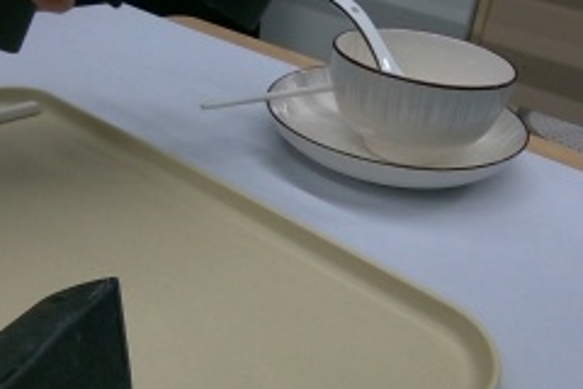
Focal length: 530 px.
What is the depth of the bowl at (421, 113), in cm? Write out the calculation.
Actual size ≈ 10.0 cm
Edge pixels: (334, 86), (502, 110)
Size in the image = sqrt((502 - 334)^2 + (110 - 86)^2) = 170 px
Distance = focal length * actual size / size in the image = 530 * 10.0 / 170 = 31.2 cm
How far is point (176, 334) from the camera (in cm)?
21.2
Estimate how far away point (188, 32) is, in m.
0.567
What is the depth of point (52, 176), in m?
0.296
